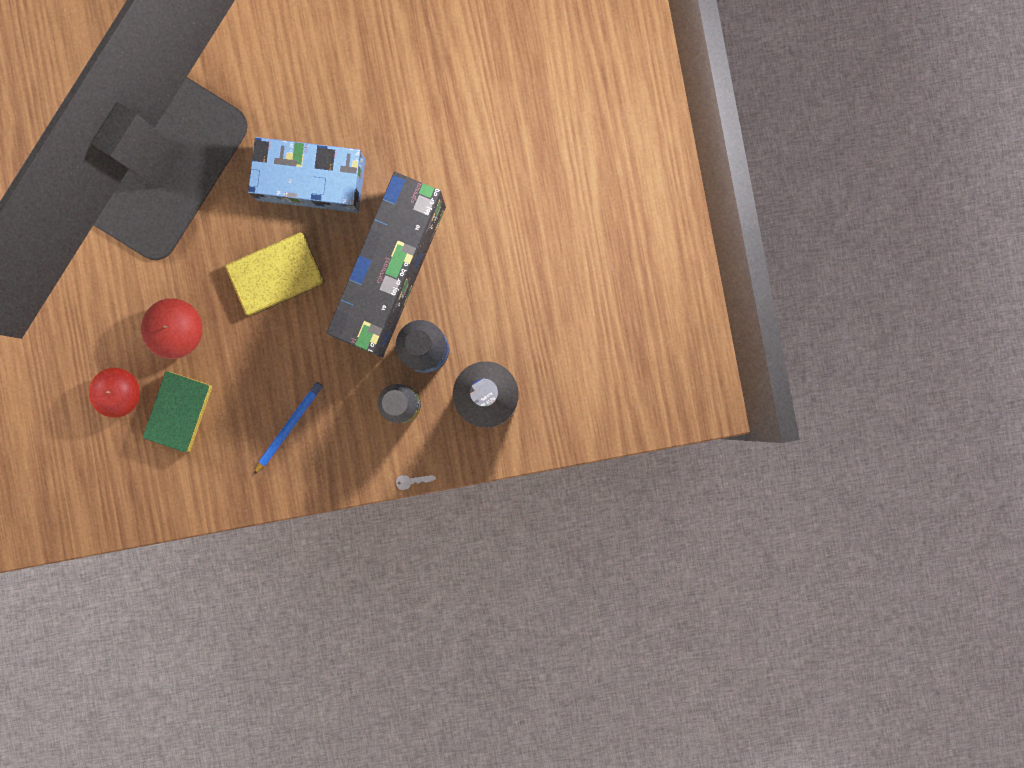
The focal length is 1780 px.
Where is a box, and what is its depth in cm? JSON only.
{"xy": [306, 174], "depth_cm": 216.2}
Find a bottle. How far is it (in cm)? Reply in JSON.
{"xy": [422, 346], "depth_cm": 205.6}
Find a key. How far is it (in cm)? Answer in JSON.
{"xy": [409, 481], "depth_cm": 223.1}
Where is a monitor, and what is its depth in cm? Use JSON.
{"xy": [106, 127], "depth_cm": 196.4}
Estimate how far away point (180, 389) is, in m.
2.21
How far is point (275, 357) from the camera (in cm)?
223.8
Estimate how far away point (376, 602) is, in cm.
296.6
